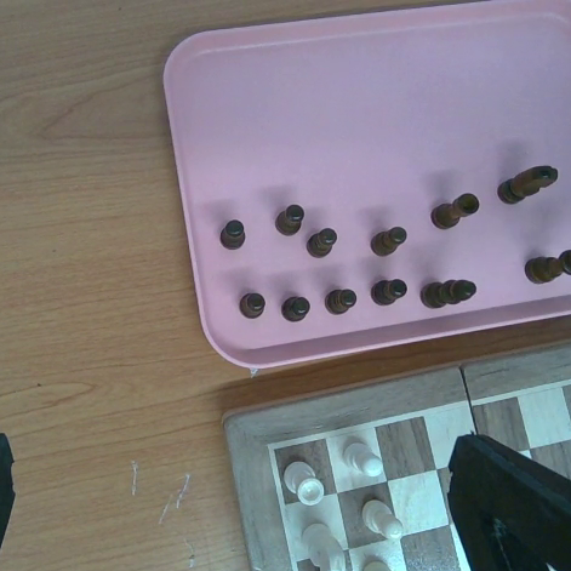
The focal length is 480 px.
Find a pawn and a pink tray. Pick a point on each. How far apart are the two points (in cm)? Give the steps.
Pawn: pixel (517, 188), depth: about 30.1 cm
Pink tray: pixel (363, 120), depth: about 31.8 cm
Gap across the image: about 10.6 cm
Depth gap = 31.8 - 30.1 = 1.7 cm
Distance = sqrt(gap across the image^2 + depth gap^2) = sqrt(10.6^2 + 1.7^2) = 10.7 cm
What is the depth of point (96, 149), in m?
0.305
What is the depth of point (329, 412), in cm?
26.8
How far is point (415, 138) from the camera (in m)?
0.319
